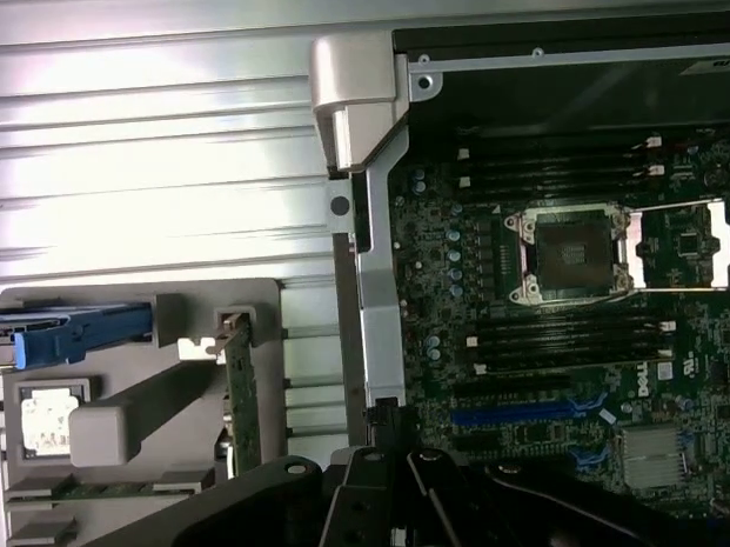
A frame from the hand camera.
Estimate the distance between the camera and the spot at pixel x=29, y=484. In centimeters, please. 34.6 centimeters
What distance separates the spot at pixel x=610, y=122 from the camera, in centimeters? 33.4 centimeters
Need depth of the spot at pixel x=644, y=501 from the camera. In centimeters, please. 35.4 centimeters
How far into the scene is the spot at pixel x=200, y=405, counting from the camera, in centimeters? 36.3 centimeters
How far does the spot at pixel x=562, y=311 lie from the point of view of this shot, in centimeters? 35.0 centimeters
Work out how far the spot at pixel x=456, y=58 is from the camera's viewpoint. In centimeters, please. 20.1 centimeters
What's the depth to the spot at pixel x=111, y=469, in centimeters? 35.9 centimeters
